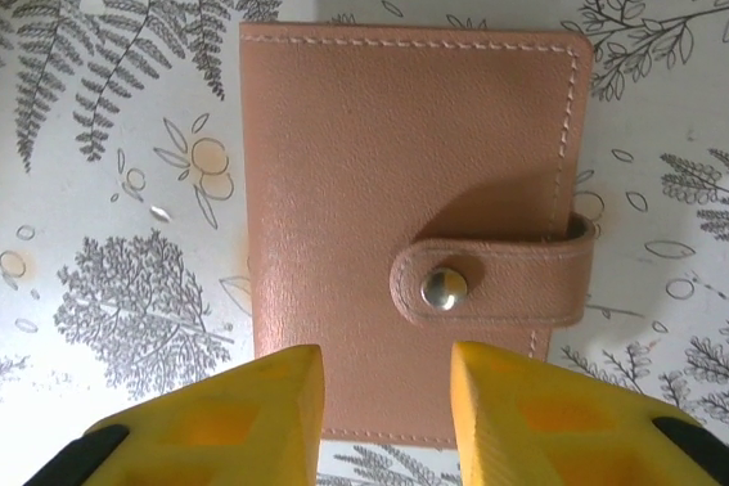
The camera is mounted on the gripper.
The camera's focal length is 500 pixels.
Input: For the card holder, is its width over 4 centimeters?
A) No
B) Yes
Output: B) Yes
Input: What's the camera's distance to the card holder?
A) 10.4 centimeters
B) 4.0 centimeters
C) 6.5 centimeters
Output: A) 10.4 centimeters
